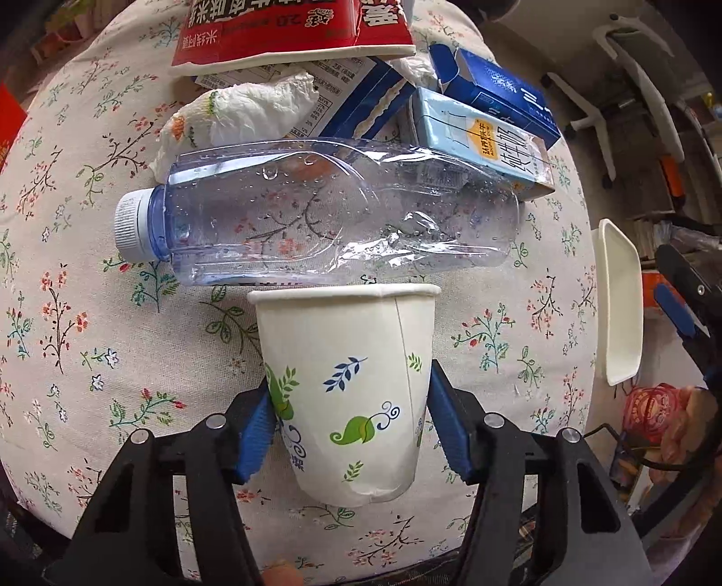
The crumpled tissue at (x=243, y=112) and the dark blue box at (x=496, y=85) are 17.7 cm apart.
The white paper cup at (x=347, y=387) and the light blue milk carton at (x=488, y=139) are 16.2 cm apart.
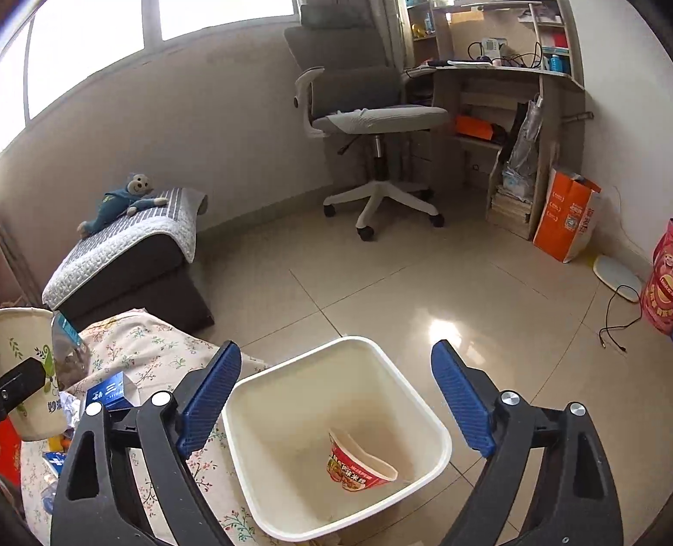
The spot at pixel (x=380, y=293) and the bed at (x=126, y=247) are 73.4 cm apart.
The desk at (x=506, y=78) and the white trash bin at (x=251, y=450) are 155.1 cm apart.
